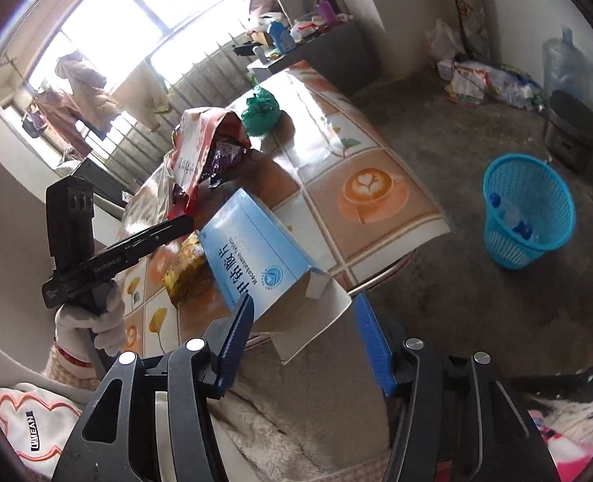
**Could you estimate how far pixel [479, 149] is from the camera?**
64.5 cm.

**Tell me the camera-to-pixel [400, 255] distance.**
16.7 cm.

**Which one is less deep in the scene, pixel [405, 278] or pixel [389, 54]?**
Pixel [405, 278].

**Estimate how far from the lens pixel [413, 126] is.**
84.9 cm.

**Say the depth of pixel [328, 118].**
29.6 cm.

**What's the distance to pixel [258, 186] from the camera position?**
29.5 cm.

